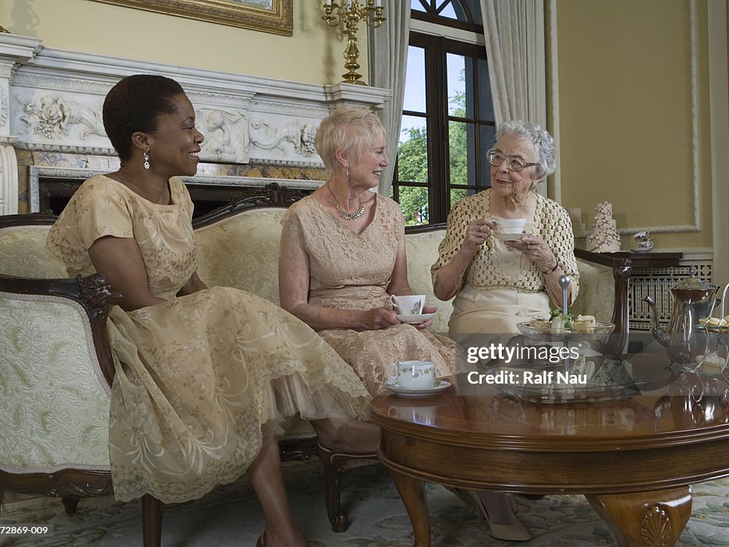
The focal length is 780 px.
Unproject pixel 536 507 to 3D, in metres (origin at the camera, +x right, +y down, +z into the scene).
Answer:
(0.55, 0.75, 2.51)

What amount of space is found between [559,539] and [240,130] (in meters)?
2.98

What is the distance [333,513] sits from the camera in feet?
7.68

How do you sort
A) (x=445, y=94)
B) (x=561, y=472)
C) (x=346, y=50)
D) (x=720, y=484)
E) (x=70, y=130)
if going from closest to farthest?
1. (x=561, y=472)
2. (x=720, y=484)
3. (x=70, y=130)
4. (x=346, y=50)
5. (x=445, y=94)

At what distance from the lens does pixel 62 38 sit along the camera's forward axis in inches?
154

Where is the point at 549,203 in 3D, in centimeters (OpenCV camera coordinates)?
(74, -28, 312)

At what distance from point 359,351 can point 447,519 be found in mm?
583

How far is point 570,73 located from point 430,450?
17.6ft

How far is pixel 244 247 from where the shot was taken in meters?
3.17

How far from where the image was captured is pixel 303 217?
2669 millimetres

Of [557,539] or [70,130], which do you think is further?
[70,130]

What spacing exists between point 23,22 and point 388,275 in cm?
235

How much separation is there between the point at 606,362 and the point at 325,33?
3494 mm

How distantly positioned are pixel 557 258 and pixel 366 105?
229 centimetres

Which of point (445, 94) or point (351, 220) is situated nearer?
point (351, 220)

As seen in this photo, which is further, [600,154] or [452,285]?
[600,154]

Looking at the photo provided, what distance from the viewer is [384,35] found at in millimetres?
5233

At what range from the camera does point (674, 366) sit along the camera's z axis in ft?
7.14

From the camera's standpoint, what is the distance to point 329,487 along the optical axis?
2.36 meters

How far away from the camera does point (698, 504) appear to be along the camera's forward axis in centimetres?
250

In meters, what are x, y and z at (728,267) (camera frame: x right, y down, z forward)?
(2.49, -0.04, 5.31)

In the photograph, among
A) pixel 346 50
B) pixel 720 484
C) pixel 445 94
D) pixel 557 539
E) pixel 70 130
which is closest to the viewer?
pixel 557 539

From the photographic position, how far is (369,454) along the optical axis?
2.29m
